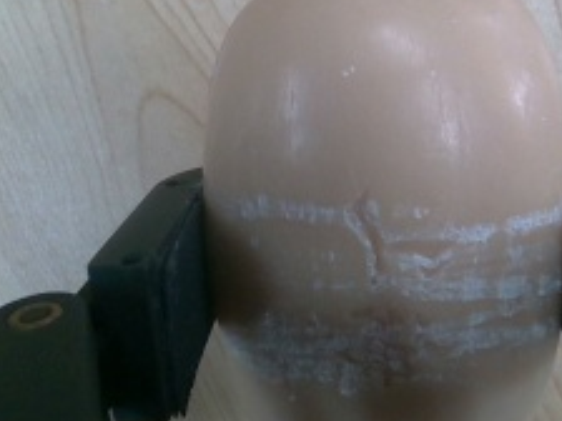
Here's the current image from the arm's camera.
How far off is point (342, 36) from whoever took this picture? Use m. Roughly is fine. That's 0.07 m.
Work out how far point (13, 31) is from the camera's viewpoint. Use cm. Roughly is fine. Around 12 cm.
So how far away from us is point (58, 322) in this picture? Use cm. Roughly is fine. Maybe 7 cm.
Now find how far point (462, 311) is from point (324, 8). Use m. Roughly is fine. 0.05 m
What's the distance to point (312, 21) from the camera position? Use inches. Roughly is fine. Its depth is about 3 in.
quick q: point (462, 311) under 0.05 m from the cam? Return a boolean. false
